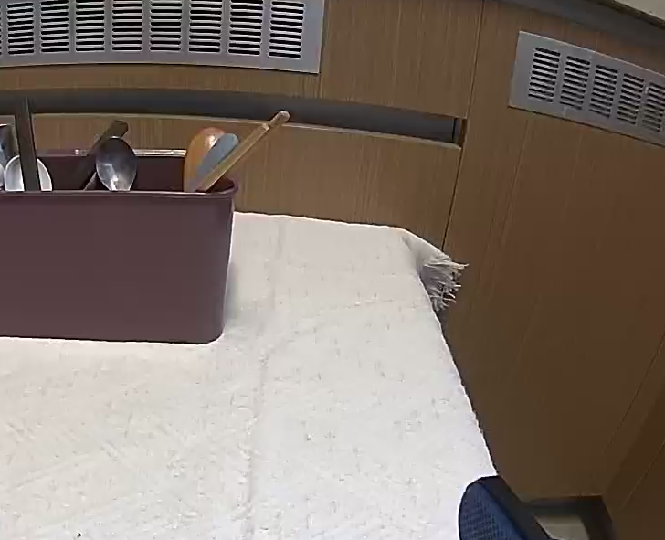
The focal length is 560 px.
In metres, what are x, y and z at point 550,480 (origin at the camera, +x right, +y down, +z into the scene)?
(0.352, 0.313, 0.792)

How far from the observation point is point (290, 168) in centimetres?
55.4

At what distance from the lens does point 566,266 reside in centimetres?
62.1

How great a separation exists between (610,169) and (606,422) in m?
0.377

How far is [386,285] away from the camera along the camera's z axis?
1.528 feet

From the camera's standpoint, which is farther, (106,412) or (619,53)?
(619,53)

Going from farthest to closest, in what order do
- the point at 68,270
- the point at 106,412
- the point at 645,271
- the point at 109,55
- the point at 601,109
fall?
the point at 645,271, the point at 601,109, the point at 109,55, the point at 68,270, the point at 106,412

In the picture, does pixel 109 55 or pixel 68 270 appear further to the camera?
pixel 109 55

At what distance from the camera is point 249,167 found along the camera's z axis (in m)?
0.551

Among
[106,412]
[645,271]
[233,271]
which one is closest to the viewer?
[106,412]

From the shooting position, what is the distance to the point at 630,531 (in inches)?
29.04

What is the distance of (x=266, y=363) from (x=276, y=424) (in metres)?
0.056

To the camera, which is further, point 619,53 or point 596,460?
point 596,460

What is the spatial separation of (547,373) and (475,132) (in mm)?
329

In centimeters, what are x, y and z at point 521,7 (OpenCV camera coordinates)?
(19.6, -25.7, 49.5)

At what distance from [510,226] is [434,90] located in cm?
17.0

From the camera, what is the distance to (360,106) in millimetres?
538

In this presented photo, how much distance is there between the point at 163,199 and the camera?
0.306m

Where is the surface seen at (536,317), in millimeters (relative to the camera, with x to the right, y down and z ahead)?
(249, 52, 650)

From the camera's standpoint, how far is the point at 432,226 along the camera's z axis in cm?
59.2

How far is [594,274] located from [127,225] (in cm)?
54.1

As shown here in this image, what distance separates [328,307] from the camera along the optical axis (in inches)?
16.54

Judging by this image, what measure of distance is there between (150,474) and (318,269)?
0.253 m
